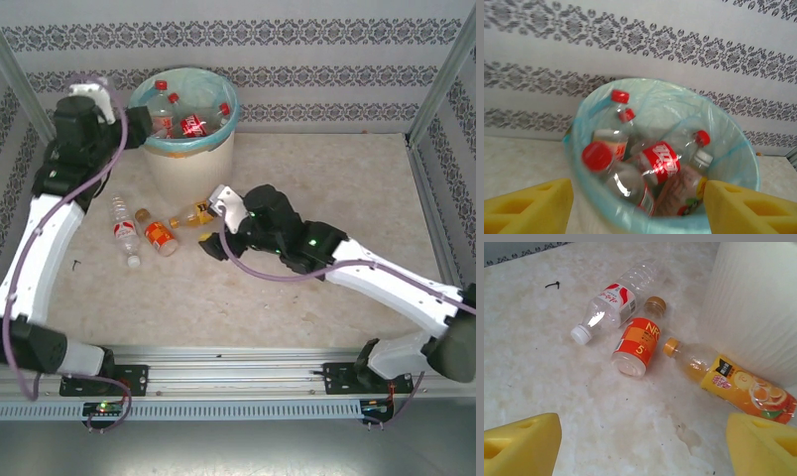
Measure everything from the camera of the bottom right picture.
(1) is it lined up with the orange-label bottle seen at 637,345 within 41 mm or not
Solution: no
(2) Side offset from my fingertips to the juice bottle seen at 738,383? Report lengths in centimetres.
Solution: 13.6 cm right
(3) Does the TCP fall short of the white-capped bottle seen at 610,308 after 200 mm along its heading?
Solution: yes
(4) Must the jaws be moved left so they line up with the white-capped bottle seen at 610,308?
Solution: yes
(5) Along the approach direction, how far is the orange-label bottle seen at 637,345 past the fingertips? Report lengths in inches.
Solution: 9.5 in
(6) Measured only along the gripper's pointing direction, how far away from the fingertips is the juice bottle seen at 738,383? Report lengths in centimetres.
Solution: 20.1 cm
